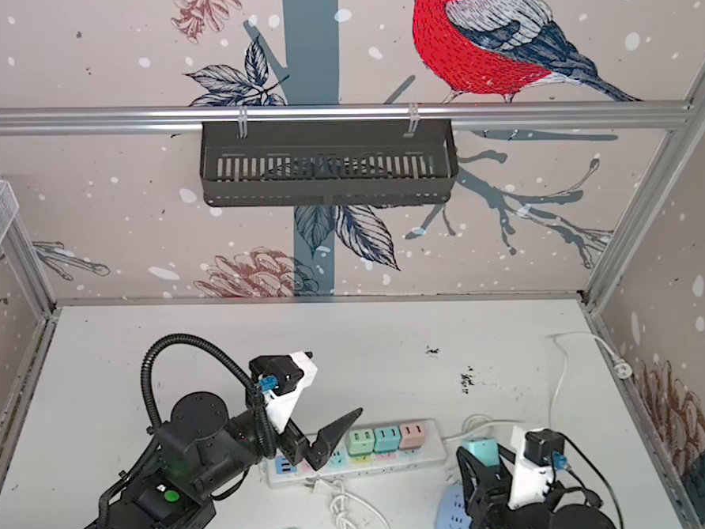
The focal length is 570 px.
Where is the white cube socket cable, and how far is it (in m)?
(357, 517), 0.924 m
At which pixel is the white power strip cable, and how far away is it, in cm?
(623, 371), 114.4 cm
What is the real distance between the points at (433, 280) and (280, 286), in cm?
33.4
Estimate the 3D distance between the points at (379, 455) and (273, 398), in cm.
41.7
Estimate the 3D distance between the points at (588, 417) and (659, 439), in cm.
15.2
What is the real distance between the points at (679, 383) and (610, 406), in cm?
11.5
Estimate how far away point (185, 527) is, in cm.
57.9
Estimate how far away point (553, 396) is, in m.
1.050
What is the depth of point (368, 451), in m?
0.946
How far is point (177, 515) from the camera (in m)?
0.576
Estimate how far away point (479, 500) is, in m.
0.648
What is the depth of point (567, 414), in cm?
104.4
